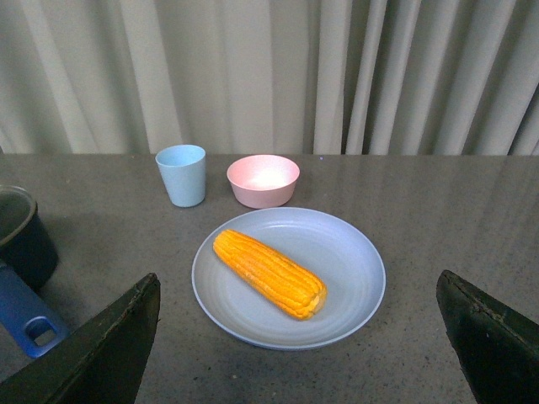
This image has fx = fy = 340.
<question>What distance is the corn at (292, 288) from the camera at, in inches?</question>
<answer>13.8 inches</answer>
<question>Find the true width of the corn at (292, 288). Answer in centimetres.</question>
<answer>4.8 centimetres</answer>
